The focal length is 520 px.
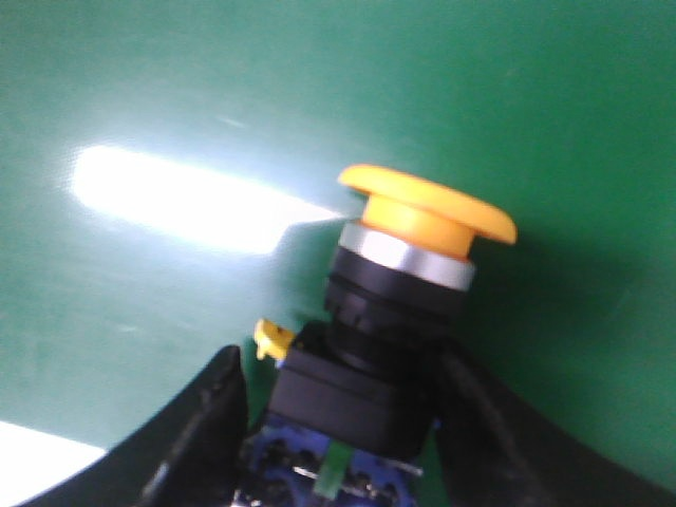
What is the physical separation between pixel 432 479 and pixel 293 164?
0.286 ft

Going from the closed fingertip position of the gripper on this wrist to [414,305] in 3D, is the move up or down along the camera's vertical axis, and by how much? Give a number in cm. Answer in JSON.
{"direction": "up", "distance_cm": 2.0}

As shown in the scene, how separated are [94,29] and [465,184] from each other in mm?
103

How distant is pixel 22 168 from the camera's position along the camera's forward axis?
13.6 cm

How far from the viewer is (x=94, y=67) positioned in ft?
0.445

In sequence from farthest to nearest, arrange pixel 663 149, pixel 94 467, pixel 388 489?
pixel 663 149 → pixel 388 489 → pixel 94 467

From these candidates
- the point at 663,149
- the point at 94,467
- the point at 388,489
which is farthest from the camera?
the point at 663,149

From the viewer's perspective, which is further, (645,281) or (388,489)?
(645,281)

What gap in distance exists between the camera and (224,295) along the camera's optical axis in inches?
5.29

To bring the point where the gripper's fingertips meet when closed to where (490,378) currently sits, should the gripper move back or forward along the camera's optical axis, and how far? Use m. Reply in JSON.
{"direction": "back", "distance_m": 0.020}

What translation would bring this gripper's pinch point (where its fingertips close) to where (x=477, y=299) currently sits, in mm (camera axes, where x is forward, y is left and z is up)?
(15, -33, 17)

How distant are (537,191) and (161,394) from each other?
0.357 ft

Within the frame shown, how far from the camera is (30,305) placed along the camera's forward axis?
13.6cm

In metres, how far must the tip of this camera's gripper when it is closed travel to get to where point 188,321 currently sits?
0.046

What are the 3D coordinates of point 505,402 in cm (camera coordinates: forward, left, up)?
(8.8, -2.9, -2.7)

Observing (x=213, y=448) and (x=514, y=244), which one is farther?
(x=514, y=244)

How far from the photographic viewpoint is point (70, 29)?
13.6cm

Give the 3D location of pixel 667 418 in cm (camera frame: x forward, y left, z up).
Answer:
(12.9, -8.2, -4.4)

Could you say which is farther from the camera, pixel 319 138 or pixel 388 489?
pixel 319 138

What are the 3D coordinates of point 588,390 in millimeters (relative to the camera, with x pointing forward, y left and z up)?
(131, -63, -37)

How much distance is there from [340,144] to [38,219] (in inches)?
3.18

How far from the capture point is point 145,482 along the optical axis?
2.65 inches

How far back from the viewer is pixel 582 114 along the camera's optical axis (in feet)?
0.427

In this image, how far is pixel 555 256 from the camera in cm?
13.1

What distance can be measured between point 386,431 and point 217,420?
0.030m

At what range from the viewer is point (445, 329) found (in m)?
0.104

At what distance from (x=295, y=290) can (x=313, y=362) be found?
0.036 m
